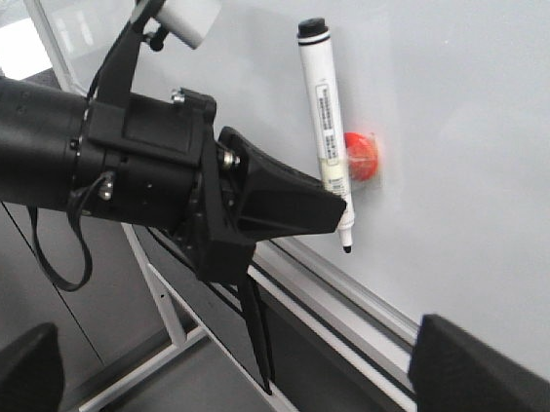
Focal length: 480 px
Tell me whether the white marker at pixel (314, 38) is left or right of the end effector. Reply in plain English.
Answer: Should be right.
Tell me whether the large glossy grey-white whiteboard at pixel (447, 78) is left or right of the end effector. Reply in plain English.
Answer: Should be right.
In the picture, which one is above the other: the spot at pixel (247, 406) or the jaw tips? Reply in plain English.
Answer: In the picture, the jaw tips are above the spot at pixel (247, 406).
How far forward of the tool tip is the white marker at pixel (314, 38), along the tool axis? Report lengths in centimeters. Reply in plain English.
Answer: Around 14.8 centimeters forward.
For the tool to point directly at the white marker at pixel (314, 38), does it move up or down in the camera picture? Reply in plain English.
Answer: Direction: up.
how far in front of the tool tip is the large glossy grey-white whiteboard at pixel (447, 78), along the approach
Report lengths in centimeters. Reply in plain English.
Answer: The large glossy grey-white whiteboard at pixel (447, 78): 11.8 centimeters.
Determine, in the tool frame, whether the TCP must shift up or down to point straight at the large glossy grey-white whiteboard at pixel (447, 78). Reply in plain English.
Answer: In gripper coordinates, pointing straight at the large glossy grey-white whiteboard at pixel (447, 78) requires the gripper to move up.
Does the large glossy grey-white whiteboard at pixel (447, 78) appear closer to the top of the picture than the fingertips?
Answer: Yes.
